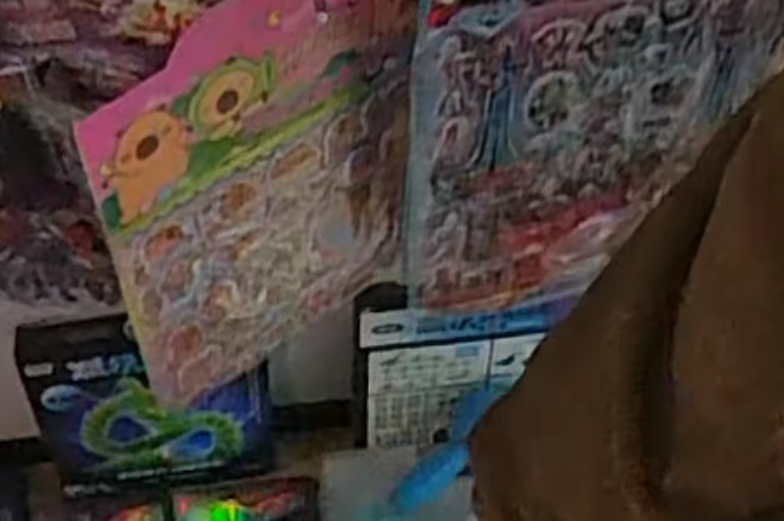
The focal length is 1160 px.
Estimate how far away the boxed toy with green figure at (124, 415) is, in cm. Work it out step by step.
Edge pixels: (24, 393), (269, 393)
True size ≈ 20.1 cm
Size in pixels = 269 - 24 = 245 px
Depth = focal length * true size / size in pixels = 1160 * 20.1 / 245 = 95.2 cm
